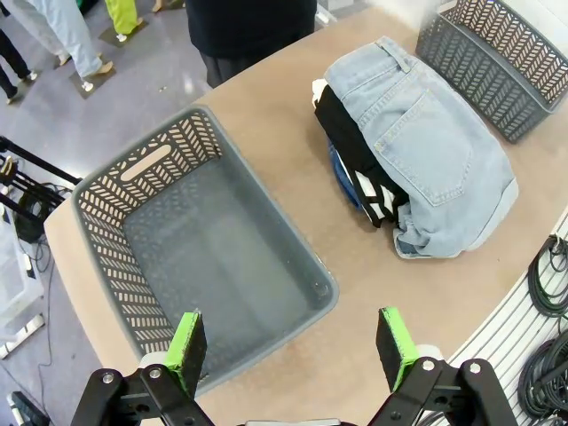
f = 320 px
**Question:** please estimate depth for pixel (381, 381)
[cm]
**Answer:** The camera is 38.6 centimeters from pixel (381, 381).

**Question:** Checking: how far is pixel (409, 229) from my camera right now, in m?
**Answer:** 0.383 meters.

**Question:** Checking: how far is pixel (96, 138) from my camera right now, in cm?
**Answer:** About 162.7 centimeters from the camera.

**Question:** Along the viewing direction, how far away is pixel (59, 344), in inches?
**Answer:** 49.4 inches.

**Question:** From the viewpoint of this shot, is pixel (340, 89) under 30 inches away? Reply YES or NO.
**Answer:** YES.

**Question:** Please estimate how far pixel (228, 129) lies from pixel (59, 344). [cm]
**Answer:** Estimated: 151.2 centimeters.

